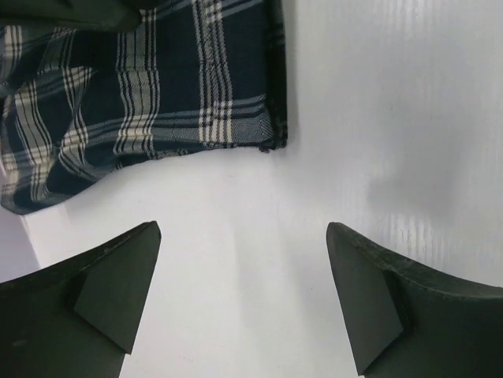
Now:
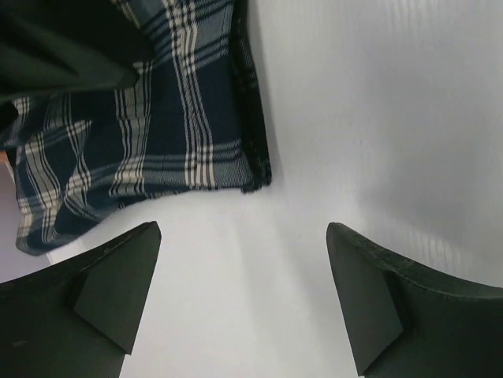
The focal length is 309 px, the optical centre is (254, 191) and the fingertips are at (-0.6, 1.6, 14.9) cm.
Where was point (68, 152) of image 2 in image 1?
[64, 105]
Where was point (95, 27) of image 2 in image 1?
out of view
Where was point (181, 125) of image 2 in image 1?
[195, 79]
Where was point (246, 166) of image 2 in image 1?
[268, 123]
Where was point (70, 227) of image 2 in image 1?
[63, 186]
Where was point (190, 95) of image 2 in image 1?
[211, 46]
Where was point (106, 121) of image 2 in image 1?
[107, 72]
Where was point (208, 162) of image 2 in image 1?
[226, 118]
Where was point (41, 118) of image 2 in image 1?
[36, 64]
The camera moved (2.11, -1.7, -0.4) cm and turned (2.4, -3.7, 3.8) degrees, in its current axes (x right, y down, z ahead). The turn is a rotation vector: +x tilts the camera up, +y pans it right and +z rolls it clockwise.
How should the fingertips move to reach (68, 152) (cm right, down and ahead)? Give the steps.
In image 1: (64, 105)
Lens distortion: small
With the camera's turn undone = (64, 105) rotated by (-2.4, 3.7, -3.8) degrees = (88, 133)
Disparity in x = 88 - 68 = 20 px
Pixels from centre = 88 - 254 = -166 px
Depth = (focal length * move right - pixels from centre * move ahead) / disparity = (309 * 2.11 - (-166) * (-0.4)) / 20 = (651.99 - 66.4) / 20 = 585.59 / 20 = 29.3 cm
Right of the camera ≈ -17.8 cm
Down from the camera ≈ -3.7 cm
From the fingertips = (right, down, depth) - fingertips = (-17.8, -3.7, 29.3) - (-0.6, 1.6, 14.9) = (-17.2, -5.3, 14.4) cm
If I closed now, would that point be between the fingertips? no
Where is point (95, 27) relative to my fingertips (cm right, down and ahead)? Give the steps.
In image 1: out of view, so can't triangulate
Depth ≈ 17.6 cm
Right of the camera ≈ -9.2 cm
Down from the camera ≈ -9.5 cm
From the fingertips = (right, down, depth) - fingertips = (-9.2, -9.5, 17.6) - (-0.6, 1.6, 14.9) = (-8.6, -11.1, 2.7) cm
If I closed now, would that point be between the fingertips? no
